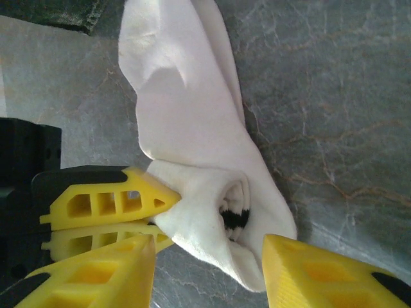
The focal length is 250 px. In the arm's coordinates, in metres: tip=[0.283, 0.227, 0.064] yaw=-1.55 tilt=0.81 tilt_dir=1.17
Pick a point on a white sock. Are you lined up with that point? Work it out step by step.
White sock: pixel (186, 109)
Where the gripper would land if lowered vertically: (266, 214)
Error right in the image ≈ -0.052 m
Error up in the image ≈ 0.051 m
Image right, in the arm's axes = (cos(yaw), sin(yaw)) = (cos(-1.55), sin(-1.55)) = (0.021, -1.000)
Image up, in the arm's axes = (-sin(yaw), cos(yaw)) = (1.000, 0.021)
Move = error right × image right + error up × image up = -0.052 × (0.021, -1.000) + 0.051 × (1.000, 0.021) = (0.050, 0.053) m
Goal = tip + move = (0.283, 0.227) + (0.050, 0.053) = (0.333, 0.280) m
Distance to move = √(0.050² + 0.053²) = 0.073 m
Lined up (within 0.02 m)? 0.073 ≥ 0.02, so no
